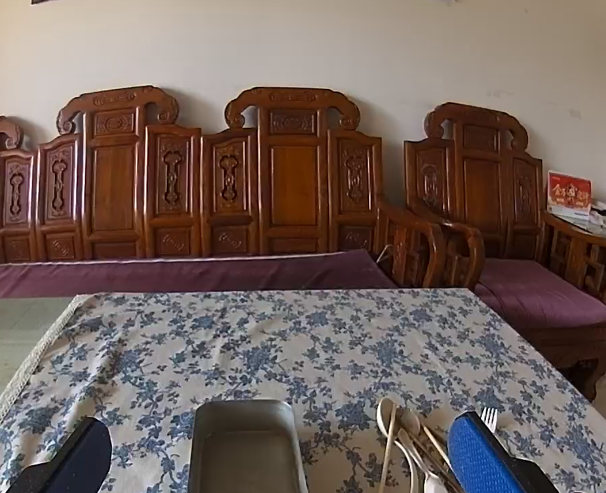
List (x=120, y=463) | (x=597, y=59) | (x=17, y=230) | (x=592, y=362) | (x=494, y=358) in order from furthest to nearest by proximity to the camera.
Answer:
(x=597, y=59) > (x=17, y=230) > (x=592, y=362) > (x=494, y=358) > (x=120, y=463)

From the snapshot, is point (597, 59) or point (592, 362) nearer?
point (592, 362)

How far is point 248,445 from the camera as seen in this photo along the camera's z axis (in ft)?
1.596

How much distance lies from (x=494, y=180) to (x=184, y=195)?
1.296 m

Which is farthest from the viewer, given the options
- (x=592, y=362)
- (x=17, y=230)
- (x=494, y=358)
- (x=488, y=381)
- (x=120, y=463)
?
(x=17, y=230)

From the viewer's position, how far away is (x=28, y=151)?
146.3cm

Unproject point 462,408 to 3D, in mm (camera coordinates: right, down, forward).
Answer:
(248, 240, 572)

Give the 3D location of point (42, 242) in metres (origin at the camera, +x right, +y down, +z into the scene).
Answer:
(-1.065, -0.048, 1.481)

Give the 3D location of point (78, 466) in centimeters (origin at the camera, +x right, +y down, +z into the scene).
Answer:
(-5.7, 5.4, 8.3)

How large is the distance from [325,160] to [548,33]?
53.33 inches

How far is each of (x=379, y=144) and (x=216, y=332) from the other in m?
1.131

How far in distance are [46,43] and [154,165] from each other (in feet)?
2.573

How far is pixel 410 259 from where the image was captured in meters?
1.275

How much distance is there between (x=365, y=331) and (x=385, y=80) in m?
1.207

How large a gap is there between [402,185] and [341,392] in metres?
1.265

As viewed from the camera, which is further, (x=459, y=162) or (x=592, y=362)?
(x=459, y=162)

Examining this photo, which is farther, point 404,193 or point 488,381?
point 404,193

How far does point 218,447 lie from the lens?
479mm

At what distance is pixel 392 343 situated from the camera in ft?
2.496

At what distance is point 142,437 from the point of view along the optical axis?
0.483 meters

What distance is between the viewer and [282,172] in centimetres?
159.1

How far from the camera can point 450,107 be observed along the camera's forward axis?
1.636m

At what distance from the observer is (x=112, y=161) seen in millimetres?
1511
